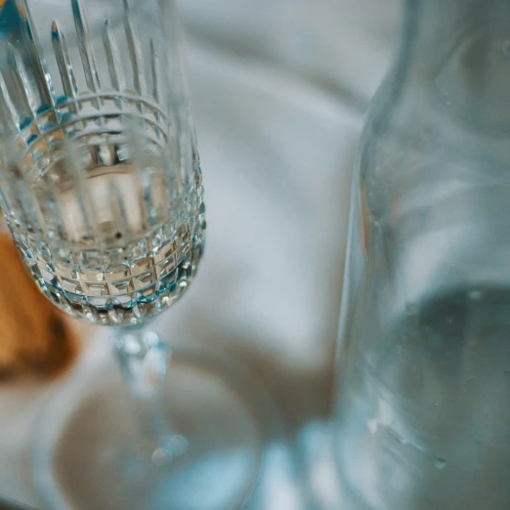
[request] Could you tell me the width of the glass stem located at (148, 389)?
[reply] It measures about 0.4 in.
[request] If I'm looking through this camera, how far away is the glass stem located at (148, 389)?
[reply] About 14.0 in from the camera.
